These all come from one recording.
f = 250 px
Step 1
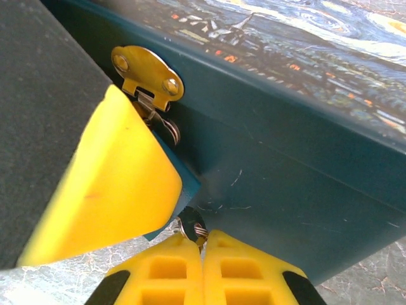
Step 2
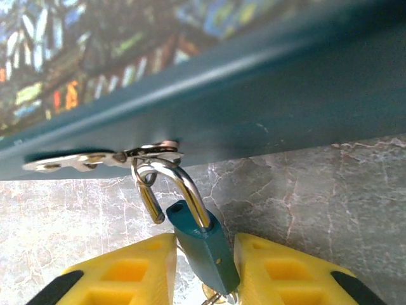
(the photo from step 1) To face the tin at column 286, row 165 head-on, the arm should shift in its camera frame up.
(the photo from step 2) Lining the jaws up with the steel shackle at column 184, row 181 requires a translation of 1 centimeter to the left and 4 centimeters up.
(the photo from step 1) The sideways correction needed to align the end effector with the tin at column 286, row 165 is 2 centimeters to the right.
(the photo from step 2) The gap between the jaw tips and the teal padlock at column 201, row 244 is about 2 centimeters.
